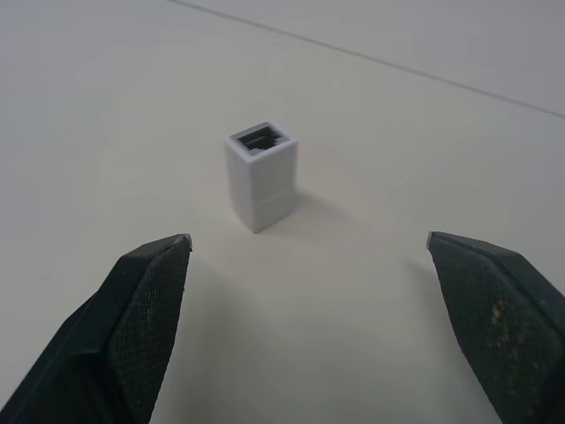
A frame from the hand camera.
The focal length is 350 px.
To fit around the white coupler at x=261, y=177, the fingers should spread 2.4 cm.
Seen from the camera, the white coupler at x=261, y=177 lies at a depth of 11.3 cm.
